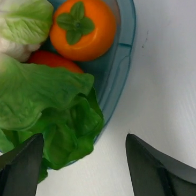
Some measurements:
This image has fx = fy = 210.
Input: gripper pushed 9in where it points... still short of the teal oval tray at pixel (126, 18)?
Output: No.
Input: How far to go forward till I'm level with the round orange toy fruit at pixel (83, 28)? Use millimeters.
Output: 157mm.
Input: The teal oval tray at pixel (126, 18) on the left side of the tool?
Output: No.
